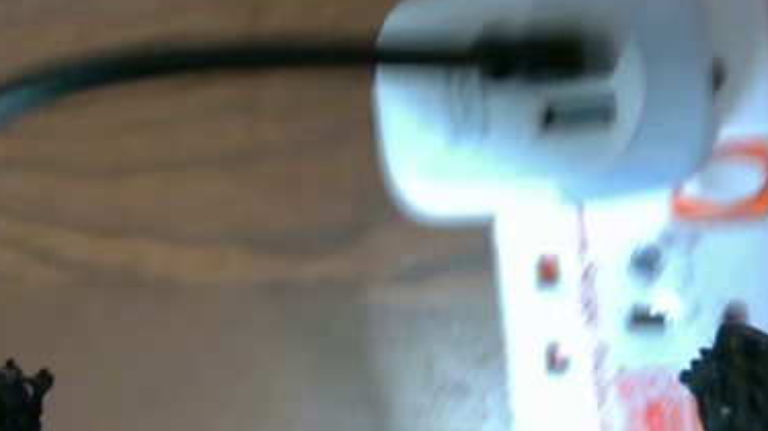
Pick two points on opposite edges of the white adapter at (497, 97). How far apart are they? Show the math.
True size: about 6.8 cm
Opposite edges: (377, 116), (710, 65)
Size in the image = sqrt((710 - 377)^2 + (116 - 65)^2) = 337 px
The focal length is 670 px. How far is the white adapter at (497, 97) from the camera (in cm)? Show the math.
Distance = focal length * true size / size in the image = 670 * 6.8 / 337 = 13.5 cm
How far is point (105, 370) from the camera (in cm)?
29.2
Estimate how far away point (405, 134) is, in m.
0.150
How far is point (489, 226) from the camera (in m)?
0.199
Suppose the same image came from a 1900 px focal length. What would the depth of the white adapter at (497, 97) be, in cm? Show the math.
Distance = focal length * true size / size in the image = 1900 * 6.8 / 337 = 38.3 cm
